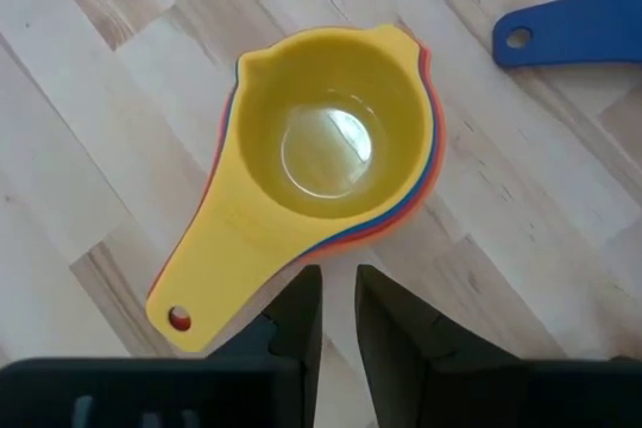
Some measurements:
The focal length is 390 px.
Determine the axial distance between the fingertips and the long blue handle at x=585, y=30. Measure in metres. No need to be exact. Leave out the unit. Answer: 0.11
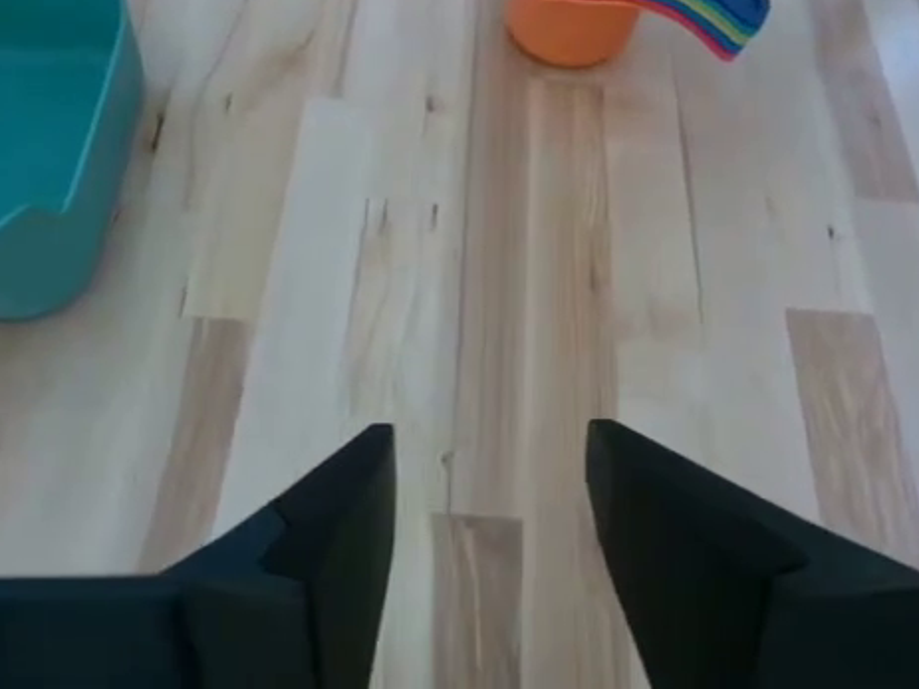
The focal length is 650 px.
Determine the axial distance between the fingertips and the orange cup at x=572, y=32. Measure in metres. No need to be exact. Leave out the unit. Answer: 0.31
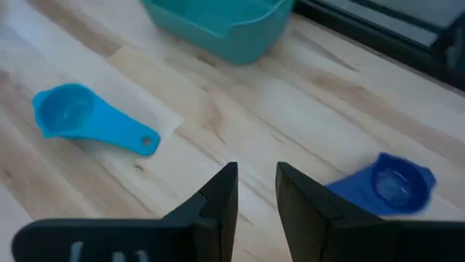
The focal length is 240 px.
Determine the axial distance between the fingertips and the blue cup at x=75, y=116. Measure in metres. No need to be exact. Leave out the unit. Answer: 0.15
